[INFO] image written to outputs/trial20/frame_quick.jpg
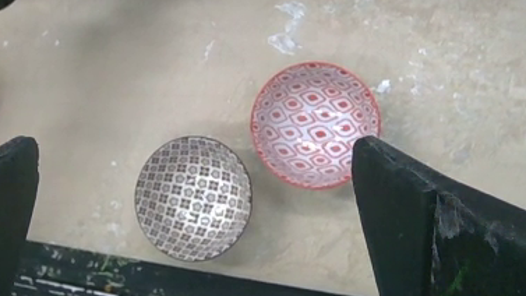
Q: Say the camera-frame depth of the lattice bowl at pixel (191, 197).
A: 0.531 m
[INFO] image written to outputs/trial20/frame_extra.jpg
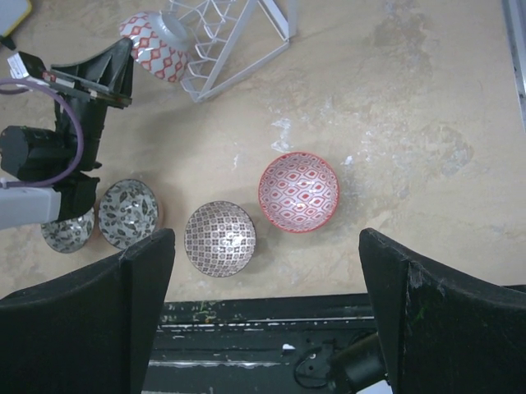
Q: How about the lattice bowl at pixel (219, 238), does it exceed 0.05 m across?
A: yes
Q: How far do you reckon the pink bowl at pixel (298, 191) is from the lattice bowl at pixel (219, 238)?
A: 0.150 m
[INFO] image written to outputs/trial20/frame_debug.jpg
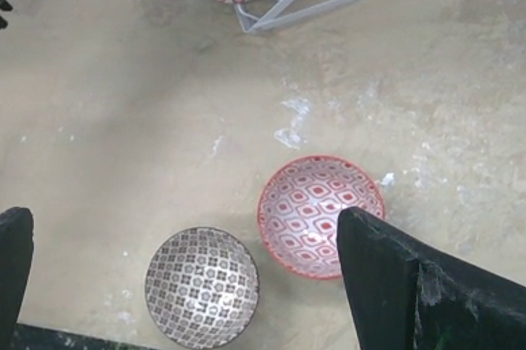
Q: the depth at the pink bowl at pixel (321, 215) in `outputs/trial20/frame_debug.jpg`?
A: 0.529 m
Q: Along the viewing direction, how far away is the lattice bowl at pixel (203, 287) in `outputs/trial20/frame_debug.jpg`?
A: 0.532 m
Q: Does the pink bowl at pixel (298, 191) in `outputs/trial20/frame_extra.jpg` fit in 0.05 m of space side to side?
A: no
